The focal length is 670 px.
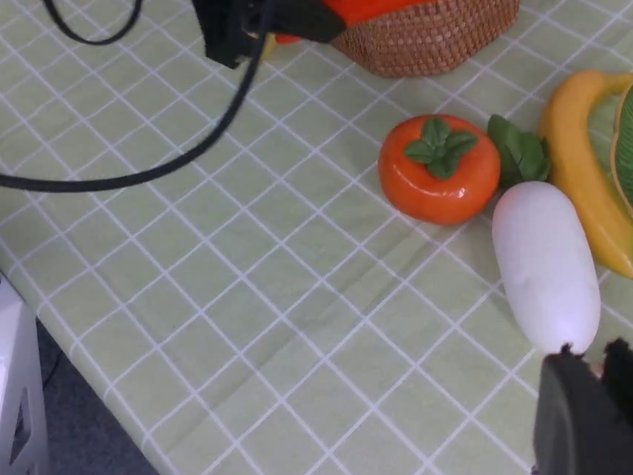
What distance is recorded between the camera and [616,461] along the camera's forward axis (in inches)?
3.21

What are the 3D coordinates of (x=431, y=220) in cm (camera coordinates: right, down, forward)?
(8.4, -1.3, 48.7)

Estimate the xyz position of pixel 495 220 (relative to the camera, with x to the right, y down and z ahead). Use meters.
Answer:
(0.123, -0.011, 0.457)

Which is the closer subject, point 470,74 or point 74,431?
point 470,74

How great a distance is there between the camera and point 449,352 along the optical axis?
1.479 ft

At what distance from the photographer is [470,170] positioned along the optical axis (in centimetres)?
46.8

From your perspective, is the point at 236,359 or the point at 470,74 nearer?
the point at 236,359

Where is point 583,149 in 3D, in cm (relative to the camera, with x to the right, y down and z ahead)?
(19.2, -6.3, 48.2)

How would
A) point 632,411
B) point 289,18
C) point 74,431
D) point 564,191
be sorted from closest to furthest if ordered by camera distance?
point 632,411 < point 289,18 < point 564,191 < point 74,431

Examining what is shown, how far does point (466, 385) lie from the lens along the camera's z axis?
43.7 centimetres

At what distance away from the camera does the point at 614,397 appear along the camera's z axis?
0.094 meters

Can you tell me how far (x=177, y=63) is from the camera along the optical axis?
65.8 cm

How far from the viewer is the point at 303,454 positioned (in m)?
0.429

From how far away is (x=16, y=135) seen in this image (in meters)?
0.641

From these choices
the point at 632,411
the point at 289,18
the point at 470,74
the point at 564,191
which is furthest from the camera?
the point at 470,74

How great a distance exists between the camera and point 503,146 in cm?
49.0

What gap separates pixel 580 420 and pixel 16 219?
576 millimetres

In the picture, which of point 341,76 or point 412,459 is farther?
point 341,76

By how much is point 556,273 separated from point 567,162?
10.6cm

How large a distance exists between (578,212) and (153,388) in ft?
1.052

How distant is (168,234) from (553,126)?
1.021ft

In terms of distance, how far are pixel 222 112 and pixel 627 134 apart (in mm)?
338

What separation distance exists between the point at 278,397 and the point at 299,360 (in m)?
0.029
